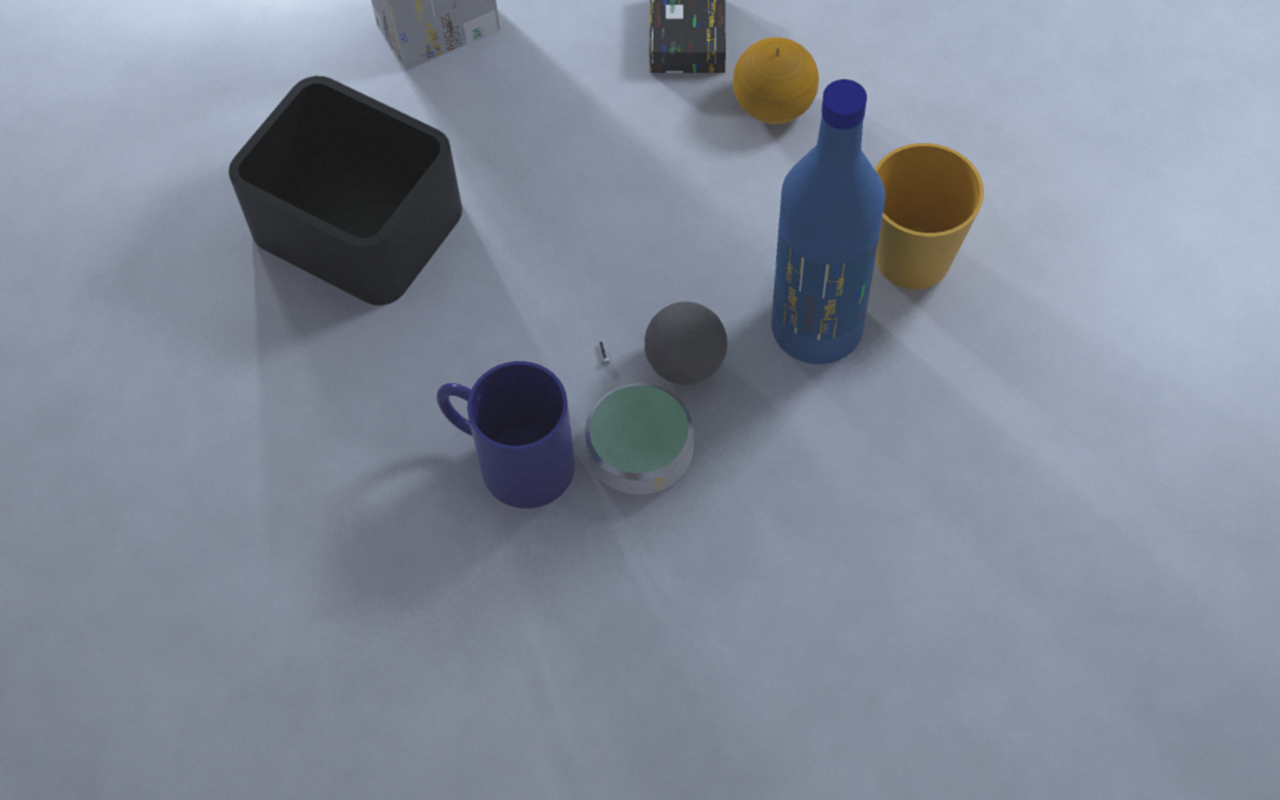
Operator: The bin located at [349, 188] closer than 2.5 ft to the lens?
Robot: no
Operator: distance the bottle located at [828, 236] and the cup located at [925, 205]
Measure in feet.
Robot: Best guess: 0.7 ft.
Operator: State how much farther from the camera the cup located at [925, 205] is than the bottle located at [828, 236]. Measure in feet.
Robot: The cup located at [925, 205] sits 0.6 ft further back.
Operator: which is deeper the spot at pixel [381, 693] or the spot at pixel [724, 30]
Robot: The spot at pixel [724, 30] is the farther one.
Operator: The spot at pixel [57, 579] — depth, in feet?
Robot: The depth is 4.6 ft.
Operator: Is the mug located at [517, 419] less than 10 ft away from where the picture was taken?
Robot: yes
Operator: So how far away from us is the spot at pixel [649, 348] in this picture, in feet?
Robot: 4.7 ft or so.
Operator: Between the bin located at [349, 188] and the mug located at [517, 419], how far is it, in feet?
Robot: About 0.9 ft apart.
